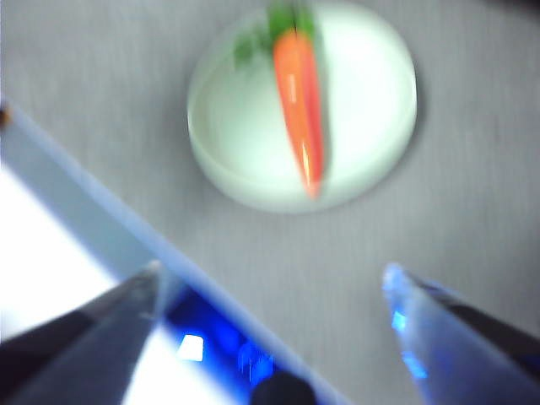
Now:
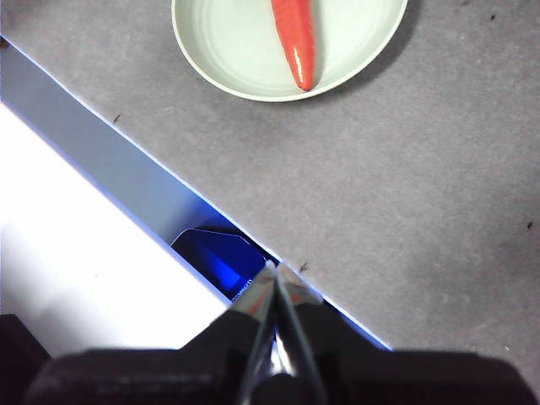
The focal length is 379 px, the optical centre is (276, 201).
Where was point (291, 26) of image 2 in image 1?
[300, 131]
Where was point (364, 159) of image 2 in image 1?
[372, 263]
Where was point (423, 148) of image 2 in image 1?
[433, 255]
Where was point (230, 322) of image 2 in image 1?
on the gripper
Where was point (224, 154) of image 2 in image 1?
[231, 250]
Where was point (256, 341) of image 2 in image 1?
on the gripper
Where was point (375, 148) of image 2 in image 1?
[383, 252]
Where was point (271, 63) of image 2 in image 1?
[280, 162]
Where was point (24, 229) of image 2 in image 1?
[23, 318]
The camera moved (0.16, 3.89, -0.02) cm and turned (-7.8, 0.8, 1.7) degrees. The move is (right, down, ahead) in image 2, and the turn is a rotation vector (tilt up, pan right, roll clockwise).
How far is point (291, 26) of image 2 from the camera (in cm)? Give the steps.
Same point in image 1: (300, 131)
Lens distortion: small
Corrected for the turn = (300, 131) rotated by (7.8, -0.8, -1.7) degrees = (293, 75)
Shift in y = 75 - 26 = 49 px
Pixels from centre = 75 - 201 = -126 px
Depth = (focal length × move down - pixels from centre × move ahead) / shift = (379 × 3.89 - (-126) × (-0.02)) / 49 = (1474.31 - 2.52) / 49 = 1471.79 / 49 = 30.0 cm
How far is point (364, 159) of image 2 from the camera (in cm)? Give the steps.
Same point in image 1: (372, 263)
Lens distortion: small
Corrected for the turn = (372, 263) rotated by (7.8, -0.8, -1.7) degrees = (366, 208)
Shift in y = 208 - 159 = 49 px
Pixels from centre = 208 - 201 = 7 px
Depth = (focal length × move down - pixels from centre × move ahead) / shift = (379 × 3.89 - 7 × (-0.02)) / 49 = (1474.31 - (-0.14)) / 49 = 1474.45 / 49 = 30.1 cm
